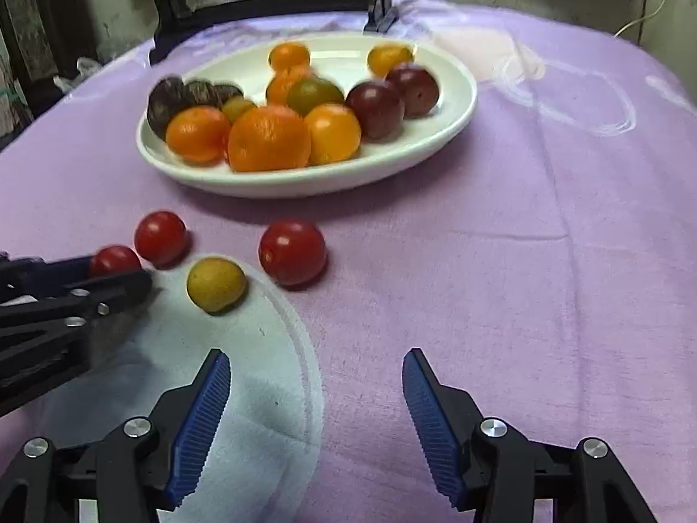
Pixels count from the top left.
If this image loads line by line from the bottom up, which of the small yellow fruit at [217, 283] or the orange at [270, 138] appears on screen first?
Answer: The small yellow fruit.
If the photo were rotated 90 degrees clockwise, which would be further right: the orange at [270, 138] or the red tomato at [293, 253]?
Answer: The orange.
